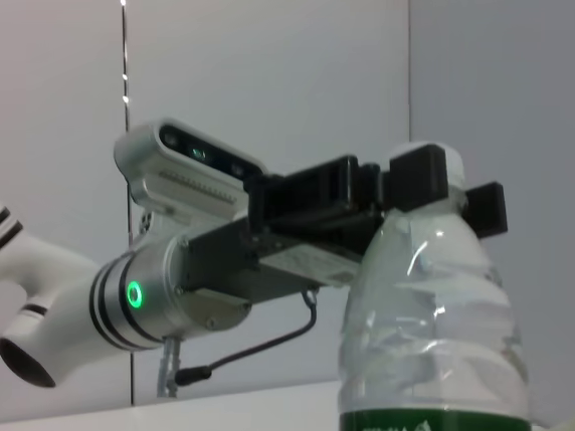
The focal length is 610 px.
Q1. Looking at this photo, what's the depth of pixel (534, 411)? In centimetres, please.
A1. 68.0

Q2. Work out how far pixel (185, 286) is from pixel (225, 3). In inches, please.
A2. 22.8

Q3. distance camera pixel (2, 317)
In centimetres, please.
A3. 72.7

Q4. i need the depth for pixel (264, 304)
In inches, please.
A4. 32.6

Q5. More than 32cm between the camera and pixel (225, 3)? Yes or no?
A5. Yes.

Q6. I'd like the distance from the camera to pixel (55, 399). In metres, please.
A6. 0.742

